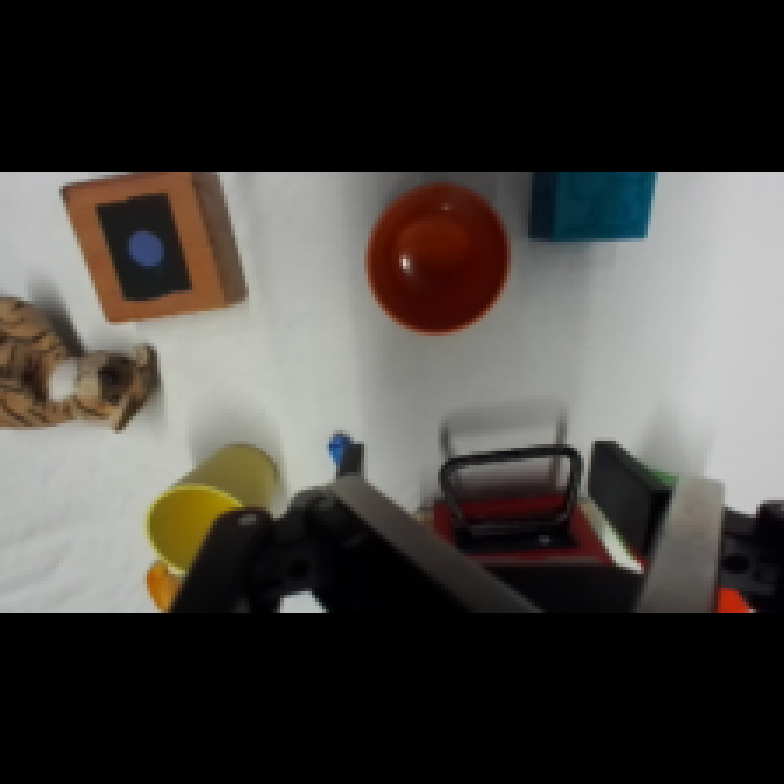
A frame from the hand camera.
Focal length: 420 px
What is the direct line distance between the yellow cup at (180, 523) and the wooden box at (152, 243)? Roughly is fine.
20 centimetres
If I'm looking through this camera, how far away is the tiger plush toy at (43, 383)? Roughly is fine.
30 centimetres
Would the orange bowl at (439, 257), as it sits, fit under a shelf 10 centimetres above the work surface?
yes
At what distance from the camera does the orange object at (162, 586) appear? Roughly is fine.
39 centimetres
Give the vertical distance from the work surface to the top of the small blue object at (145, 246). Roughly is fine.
4 centimetres
